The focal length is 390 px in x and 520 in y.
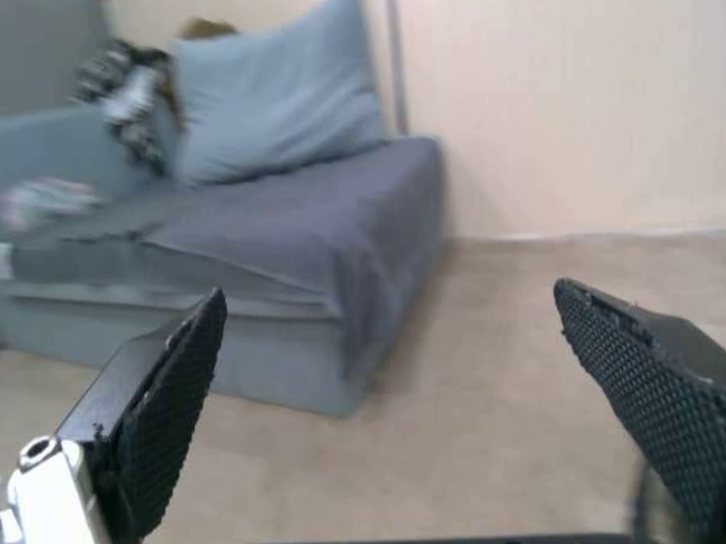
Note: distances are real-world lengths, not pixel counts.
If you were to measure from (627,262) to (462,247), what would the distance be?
0.463m

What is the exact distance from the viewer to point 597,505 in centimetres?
51.3

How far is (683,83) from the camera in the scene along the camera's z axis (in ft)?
3.324

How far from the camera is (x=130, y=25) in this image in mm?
1573

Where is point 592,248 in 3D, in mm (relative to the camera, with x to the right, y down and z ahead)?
(671, -50, 1140)

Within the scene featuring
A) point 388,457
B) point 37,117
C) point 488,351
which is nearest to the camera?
point 388,457

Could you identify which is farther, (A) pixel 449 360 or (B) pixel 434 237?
(B) pixel 434 237

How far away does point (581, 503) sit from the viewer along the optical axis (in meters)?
0.522

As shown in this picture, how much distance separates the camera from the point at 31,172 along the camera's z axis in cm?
125.4

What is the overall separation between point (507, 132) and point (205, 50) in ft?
3.146

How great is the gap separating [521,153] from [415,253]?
1.624 feet

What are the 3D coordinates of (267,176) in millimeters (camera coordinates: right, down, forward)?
(-281, -212, 1145)

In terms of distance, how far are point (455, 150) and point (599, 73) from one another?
419 mm

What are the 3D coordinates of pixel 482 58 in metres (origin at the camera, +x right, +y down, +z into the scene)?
(0.357, -0.478, 1.167)

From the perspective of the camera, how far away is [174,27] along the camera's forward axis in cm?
149.9

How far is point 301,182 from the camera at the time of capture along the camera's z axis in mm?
984

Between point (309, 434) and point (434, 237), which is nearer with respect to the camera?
point (309, 434)

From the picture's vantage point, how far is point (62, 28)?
1.468 meters

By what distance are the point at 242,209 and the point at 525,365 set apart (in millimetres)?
625

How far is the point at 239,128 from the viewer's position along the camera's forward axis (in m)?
1.163

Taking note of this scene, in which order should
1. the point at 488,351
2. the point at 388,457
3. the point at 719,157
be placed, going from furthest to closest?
the point at 719,157 → the point at 488,351 → the point at 388,457

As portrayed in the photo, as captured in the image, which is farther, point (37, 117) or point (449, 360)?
point (37, 117)

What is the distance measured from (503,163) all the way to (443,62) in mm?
303
